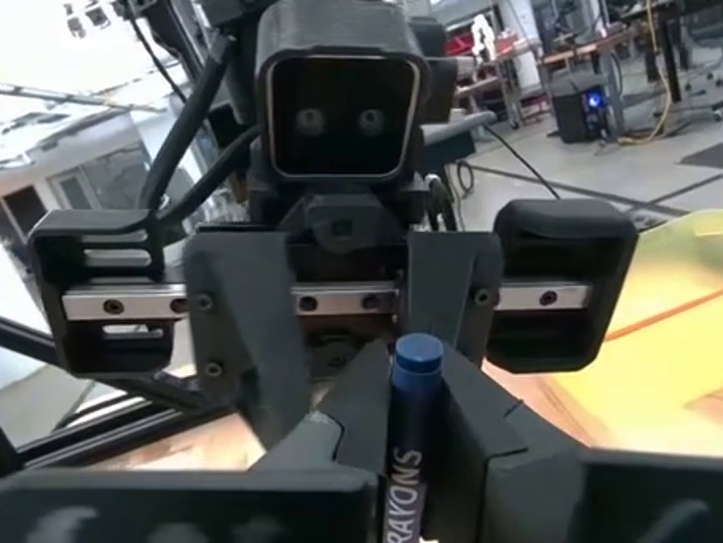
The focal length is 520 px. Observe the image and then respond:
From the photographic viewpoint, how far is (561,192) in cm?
363.9

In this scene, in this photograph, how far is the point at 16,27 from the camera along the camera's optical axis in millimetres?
3450

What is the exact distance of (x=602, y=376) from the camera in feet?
1.041

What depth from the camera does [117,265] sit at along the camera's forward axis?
16.3 cm

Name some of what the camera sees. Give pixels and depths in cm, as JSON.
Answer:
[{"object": "labelled wrapper", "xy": [401, 489], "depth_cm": 9.2}]

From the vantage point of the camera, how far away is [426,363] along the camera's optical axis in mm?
86

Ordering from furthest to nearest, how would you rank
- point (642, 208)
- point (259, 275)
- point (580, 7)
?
point (580, 7)
point (642, 208)
point (259, 275)

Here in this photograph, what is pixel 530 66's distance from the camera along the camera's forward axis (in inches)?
189.40

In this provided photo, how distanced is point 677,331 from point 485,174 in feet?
15.352

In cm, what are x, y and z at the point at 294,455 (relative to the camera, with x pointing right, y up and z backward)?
(-0.8, -2.2, -6.0)

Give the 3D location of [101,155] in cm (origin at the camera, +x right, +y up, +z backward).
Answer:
(-203.1, 90.1, -393.5)

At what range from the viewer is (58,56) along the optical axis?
3.609 metres

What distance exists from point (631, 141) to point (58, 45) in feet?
14.587

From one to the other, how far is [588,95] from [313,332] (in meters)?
4.976

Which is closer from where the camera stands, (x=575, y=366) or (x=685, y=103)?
(x=575, y=366)

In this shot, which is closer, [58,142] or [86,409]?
[86,409]

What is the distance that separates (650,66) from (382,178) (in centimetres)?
527.8

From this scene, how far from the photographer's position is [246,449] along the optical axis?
45.7cm
